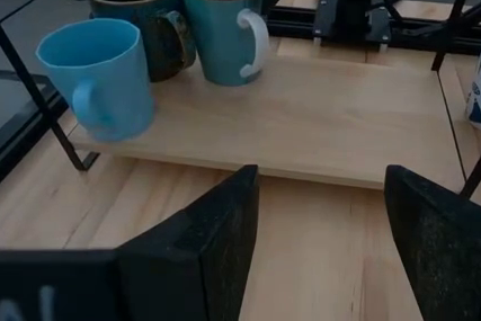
Which direction word would mislead someone about where the teal mug at pixel (226, 21) is relative to the light blue mug at pixel (91, 54), right or left? -> left
If the gripper was sweeping leftward in the camera view to line up with the white handle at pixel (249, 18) and stopped now, which describes its error, overshot or stopped short? -> stopped short
Between the light blue mug at pixel (91, 54) and the teal mug at pixel (226, 21), which has the larger pixel column number, counting from the image's left edge: the teal mug at pixel (226, 21) or the light blue mug at pixel (91, 54)? -> the teal mug
